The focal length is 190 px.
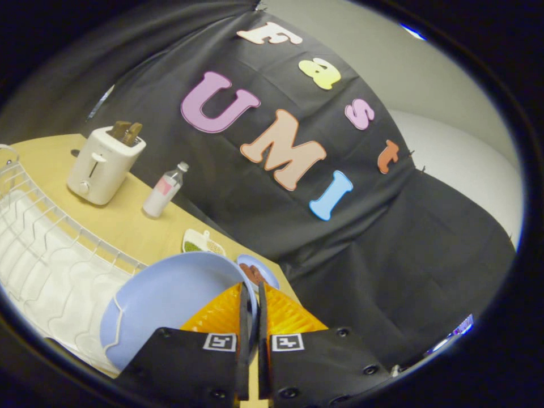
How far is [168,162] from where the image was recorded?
28.54 inches

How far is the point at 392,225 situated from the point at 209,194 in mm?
1138

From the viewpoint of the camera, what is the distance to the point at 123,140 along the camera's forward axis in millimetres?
333

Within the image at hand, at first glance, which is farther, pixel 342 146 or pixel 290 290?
pixel 342 146

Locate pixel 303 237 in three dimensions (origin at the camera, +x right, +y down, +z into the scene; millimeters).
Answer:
(176, 211, 1001)

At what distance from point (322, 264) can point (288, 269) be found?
237 millimetres

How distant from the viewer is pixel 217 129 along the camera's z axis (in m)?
0.745

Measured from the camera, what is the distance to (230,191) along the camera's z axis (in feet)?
2.796

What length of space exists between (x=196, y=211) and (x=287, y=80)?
892 mm

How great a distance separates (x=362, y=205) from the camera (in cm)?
107.9

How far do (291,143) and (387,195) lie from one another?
78.9cm

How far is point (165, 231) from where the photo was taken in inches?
18.85

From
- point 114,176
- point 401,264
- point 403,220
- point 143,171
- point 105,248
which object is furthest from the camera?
point 403,220

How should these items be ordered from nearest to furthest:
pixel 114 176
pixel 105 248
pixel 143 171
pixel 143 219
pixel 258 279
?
pixel 105 248
pixel 114 176
pixel 143 219
pixel 258 279
pixel 143 171

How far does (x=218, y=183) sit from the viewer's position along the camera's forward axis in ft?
2.704

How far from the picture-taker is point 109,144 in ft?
0.871

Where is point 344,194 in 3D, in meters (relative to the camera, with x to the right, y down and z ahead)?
(0.428, -0.066, 1.041)

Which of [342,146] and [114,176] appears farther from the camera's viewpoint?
[342,146]

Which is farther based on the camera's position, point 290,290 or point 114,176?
point 290,290

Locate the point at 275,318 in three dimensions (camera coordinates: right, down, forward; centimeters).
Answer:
(0.3, 7.1, 8.3)

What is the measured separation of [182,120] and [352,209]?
107.5 cm

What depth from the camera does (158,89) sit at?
58.0cm

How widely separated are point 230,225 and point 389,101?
259.7 cm
